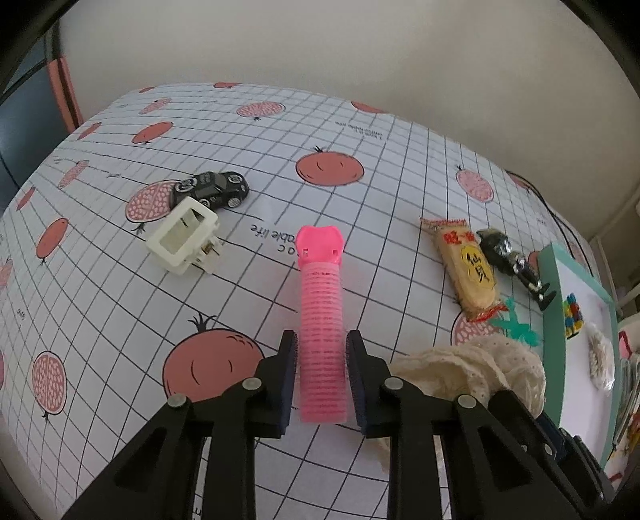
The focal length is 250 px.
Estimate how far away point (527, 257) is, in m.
0.220
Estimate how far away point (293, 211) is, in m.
0.205
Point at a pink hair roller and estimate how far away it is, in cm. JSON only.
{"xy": [322, 320], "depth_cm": 11.9}
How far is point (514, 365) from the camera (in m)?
0.098
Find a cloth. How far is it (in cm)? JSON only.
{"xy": [475, 372], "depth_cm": 10.1}
